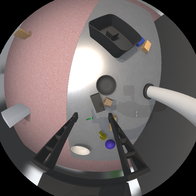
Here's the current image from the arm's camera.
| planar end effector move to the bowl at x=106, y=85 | Right: 4.8 cm, up: 6.0 cm |
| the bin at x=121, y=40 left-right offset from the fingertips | Right: 12.7 cm |
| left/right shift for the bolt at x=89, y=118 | Left: 2.9 cm |
